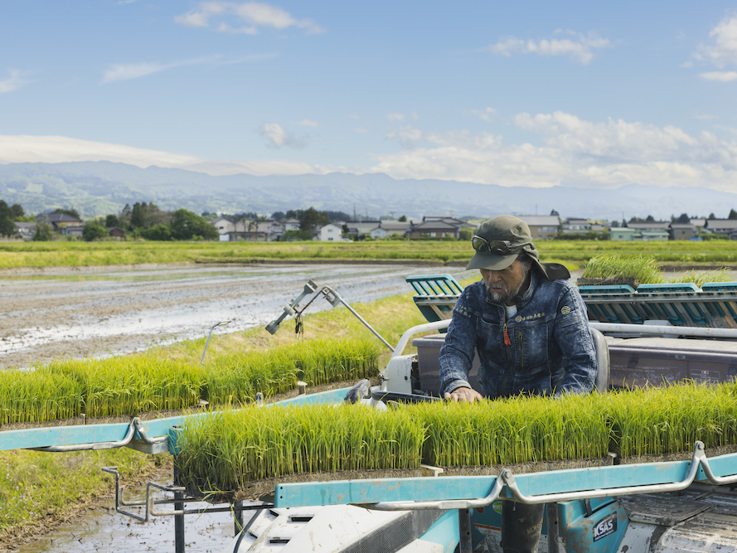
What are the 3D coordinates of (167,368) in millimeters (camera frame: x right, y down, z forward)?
(-1435, 657, 4763)

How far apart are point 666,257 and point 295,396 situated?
43.2m

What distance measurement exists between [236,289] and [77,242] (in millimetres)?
58066

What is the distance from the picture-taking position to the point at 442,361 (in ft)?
11.8

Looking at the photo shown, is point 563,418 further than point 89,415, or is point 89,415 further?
point 89,415

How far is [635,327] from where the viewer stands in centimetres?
474

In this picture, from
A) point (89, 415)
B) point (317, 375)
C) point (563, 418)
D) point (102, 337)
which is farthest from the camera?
point (102, 337)

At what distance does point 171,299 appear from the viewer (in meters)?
25.0

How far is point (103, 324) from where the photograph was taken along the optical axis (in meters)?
18.2

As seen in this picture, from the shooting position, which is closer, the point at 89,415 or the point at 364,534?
the point at 364,534

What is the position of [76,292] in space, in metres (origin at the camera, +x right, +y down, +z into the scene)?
(-12.23, 0.66, 28.09)

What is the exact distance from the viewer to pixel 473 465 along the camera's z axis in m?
2.93

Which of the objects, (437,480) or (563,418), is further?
(563,418)

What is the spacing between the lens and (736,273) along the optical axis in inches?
1308

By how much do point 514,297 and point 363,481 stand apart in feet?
4.58

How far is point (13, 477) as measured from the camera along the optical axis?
6.38m

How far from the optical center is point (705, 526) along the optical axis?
335 centimetres

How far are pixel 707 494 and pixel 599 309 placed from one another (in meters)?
3.34

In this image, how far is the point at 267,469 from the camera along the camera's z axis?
2.74 m

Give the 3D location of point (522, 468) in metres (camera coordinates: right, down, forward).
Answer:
(0.66, 0.82, 2.83)

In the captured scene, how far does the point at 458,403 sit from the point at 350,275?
33565mm

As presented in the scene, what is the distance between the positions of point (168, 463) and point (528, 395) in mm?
5392

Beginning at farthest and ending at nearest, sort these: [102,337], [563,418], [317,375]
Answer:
1. [102,337]
2. [317,375]
3. [563,418]
